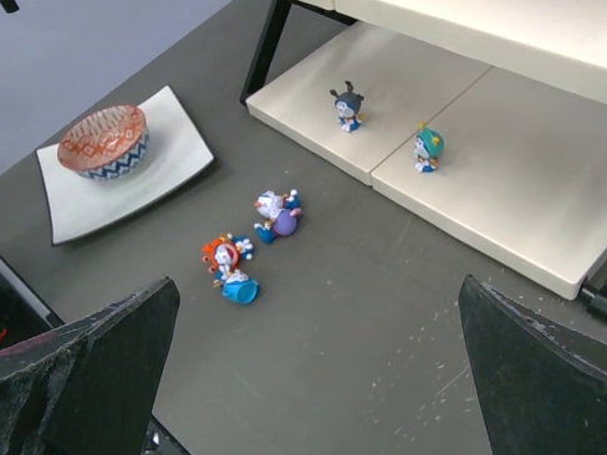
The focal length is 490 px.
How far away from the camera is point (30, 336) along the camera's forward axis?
1.717 feet

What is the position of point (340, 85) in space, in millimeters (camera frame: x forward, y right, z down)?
(623, 48, -183)

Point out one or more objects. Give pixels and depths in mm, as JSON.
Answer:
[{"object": "dark figurine", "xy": [350, 107], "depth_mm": 537}, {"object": "orange-headed toy", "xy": [228, 260], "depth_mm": 500}, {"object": "dark worktop", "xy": [367, 343], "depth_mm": 427}]

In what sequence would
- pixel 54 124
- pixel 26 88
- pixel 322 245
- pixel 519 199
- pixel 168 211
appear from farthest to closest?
pixel 54 124 > pixel 26 88 > pixel 168 211 > pixel 322 245 > pixel 519 199

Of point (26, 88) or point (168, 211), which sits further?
point (26, 88)

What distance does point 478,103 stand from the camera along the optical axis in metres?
0.541

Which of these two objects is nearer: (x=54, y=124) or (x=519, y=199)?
(x=519, y=199)

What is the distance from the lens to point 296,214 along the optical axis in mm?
513

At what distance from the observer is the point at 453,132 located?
1.714ft

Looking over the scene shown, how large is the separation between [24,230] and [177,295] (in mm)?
586

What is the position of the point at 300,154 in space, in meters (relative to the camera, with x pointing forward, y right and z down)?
(0.600, -0.003, -0.089)

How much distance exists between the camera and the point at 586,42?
0.251 meters

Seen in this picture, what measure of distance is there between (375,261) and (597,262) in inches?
7.65

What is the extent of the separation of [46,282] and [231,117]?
312mm

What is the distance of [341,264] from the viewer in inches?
19.13

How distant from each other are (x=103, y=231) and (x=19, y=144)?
0.311 m

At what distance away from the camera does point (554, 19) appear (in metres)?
0.273

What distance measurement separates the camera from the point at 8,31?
2.343 ft
